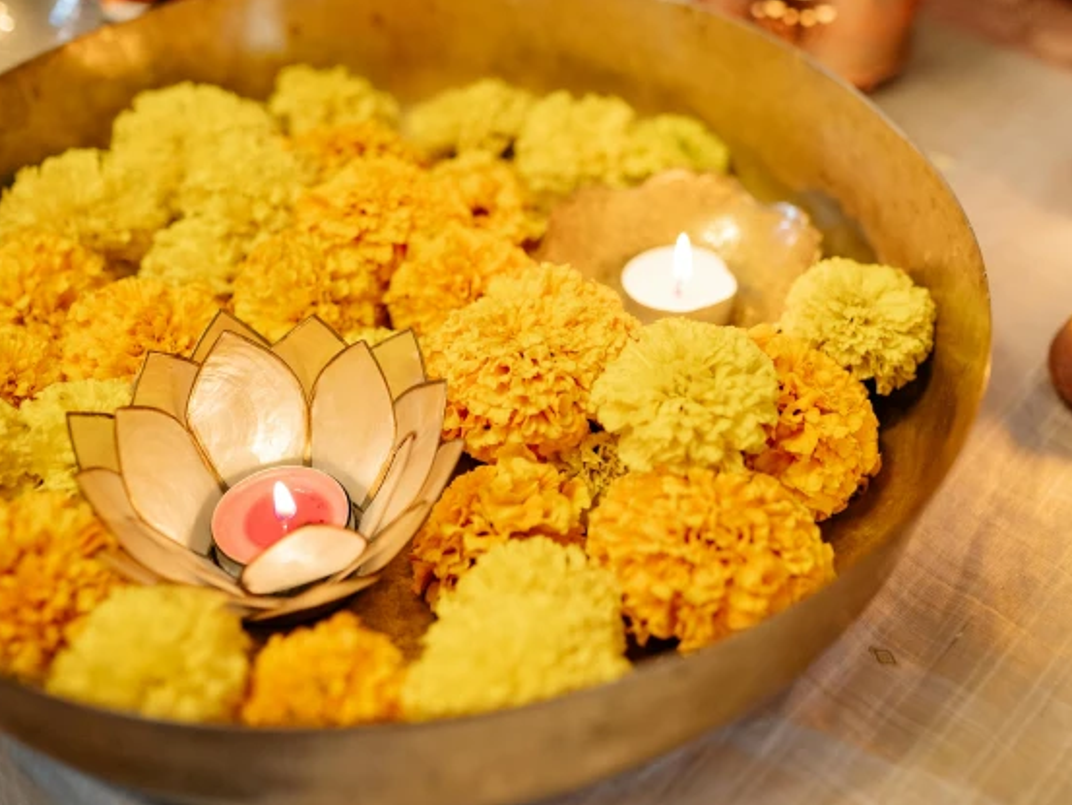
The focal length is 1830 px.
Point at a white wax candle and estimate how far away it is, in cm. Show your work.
Location: (679, 284)
Edges: (621, 278), (735, 289)
Size in pixels = sqrt((735 - 621)^2 + (289 - 278)^2) = 115 px
Physical size: about 3.8 cm
Depth = focal length * physical size / size in pixels = 1830 * 3.8 / 115 = 60.5 cm
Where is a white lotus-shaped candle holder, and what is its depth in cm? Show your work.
Location: (258, 433)
Edges: (80, 483), (460, 445)
Size in pixels = sqrt((460 - 80)^2 + (483 - 445)^2) = 382 px
Physical size: about 11.2 cm
Depth = focal length * physical size / size in pixels = 1830 * 11.2 / 382 = 53.7 cm
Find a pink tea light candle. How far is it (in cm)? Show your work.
Location: (276, 509)
Edges: (212, 532), (342, 487)
Size in pixels = sqrt((342 - 212)^2 + (532 - 487)^2) = 138 px
Physical size: about 4.0 cm
Depth = focal length * physical size / size in pixels = 1830 * 4.0 / 138 = 53.0 cm
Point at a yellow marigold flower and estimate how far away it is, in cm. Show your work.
Location: (706, 551)
Edges: (590, 546), (832, 559)
Size in pixels = sqrt((832 - 590)^2 + (559 - 546)^2) = 242 px
Physical size: about 6.7 cm
Depth = focal length * physical size / size in pixels = 1830 * 6.7 / 242 = 50.7 cm
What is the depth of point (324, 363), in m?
0.56
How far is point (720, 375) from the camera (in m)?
0.53
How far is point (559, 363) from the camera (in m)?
0.55
